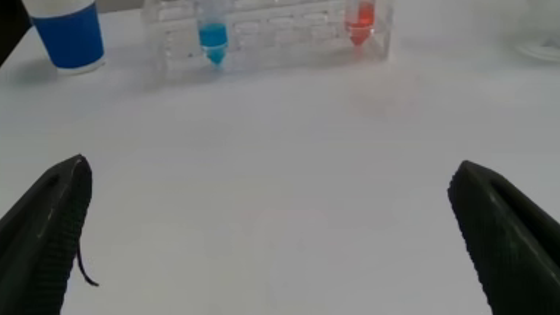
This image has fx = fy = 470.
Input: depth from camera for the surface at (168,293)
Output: 10.7 inches
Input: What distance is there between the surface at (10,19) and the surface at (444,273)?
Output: 125.5 inches
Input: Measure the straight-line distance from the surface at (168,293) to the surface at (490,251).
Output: 8.3 inches
